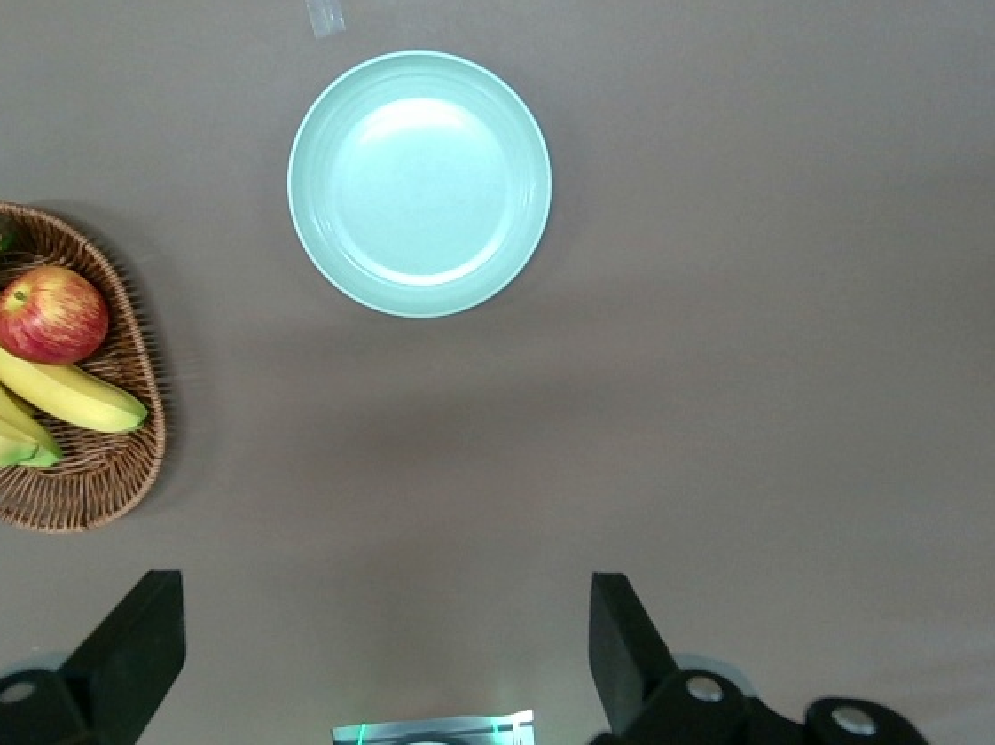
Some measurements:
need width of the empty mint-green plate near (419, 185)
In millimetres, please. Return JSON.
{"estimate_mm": 199}
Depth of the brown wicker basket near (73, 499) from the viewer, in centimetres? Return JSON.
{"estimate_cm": 58.6}
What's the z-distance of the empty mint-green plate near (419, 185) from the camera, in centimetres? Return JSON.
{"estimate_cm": 53.3}
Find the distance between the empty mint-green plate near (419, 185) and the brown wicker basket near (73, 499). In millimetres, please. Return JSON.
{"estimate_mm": 397}
